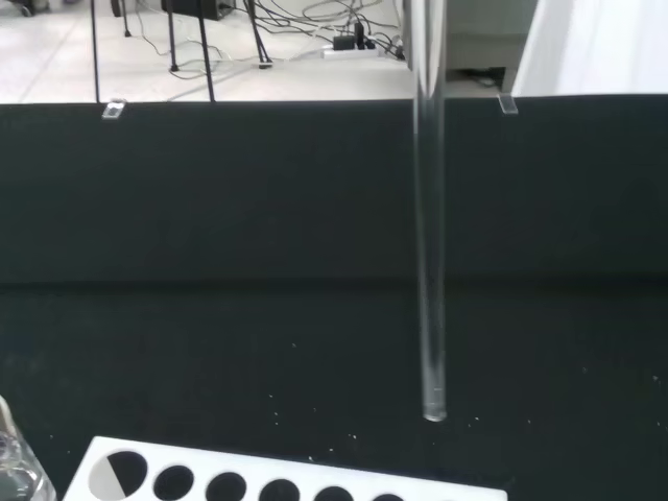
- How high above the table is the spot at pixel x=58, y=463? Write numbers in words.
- Zero millimetres.
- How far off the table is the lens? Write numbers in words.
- Four hundred thirteen millimetres.
